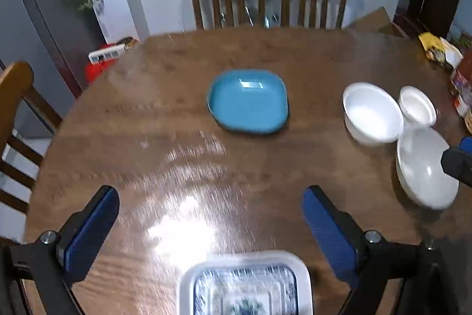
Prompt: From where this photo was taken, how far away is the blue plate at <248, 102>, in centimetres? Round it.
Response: About 40 centimetres.

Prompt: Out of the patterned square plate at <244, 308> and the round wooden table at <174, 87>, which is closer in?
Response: The patterned square plate is in front.

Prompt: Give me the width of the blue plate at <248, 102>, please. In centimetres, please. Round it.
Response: Somewhere near 13 centimetres.

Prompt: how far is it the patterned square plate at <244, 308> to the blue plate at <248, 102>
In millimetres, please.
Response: Roughly 315 millimetres.

